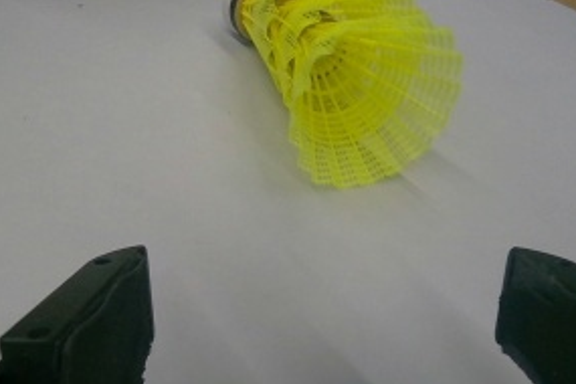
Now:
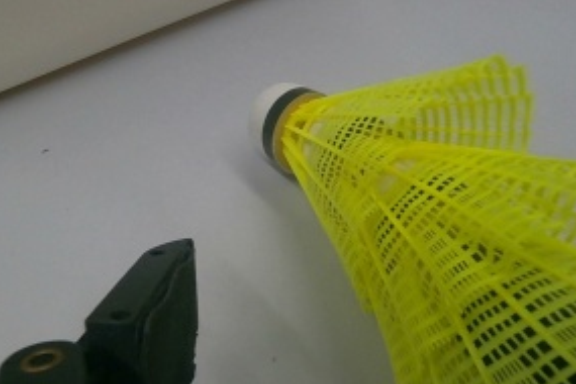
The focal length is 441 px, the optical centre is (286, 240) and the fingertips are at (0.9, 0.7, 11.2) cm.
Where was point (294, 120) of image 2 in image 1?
[247, 1]
